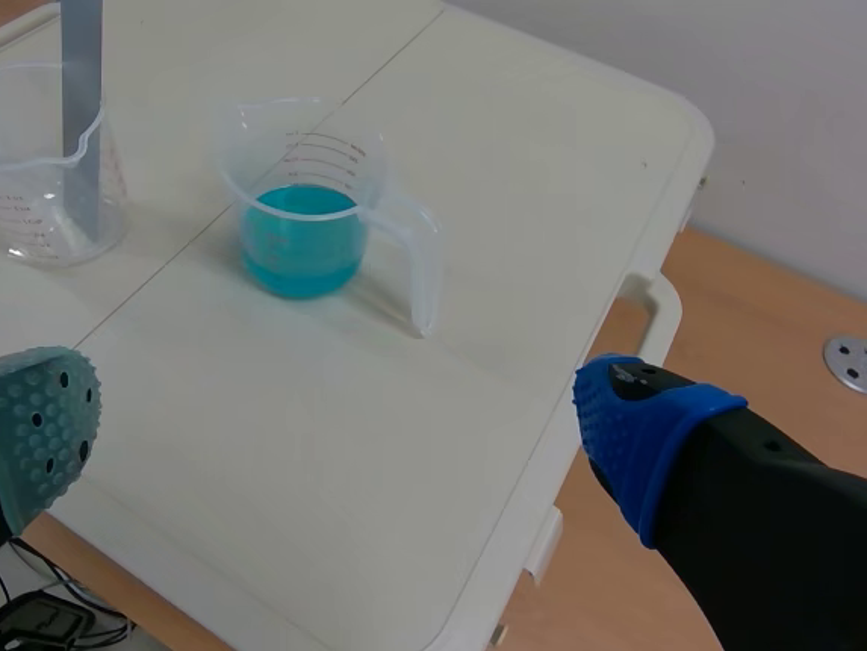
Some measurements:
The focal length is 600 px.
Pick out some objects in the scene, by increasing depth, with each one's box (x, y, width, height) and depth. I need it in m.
- grey flat metal ruler: [61, 0, 42, 241]; 0.314 m
- empty clear measuring cup: [221, 98, 219, 238]; 0.370 m

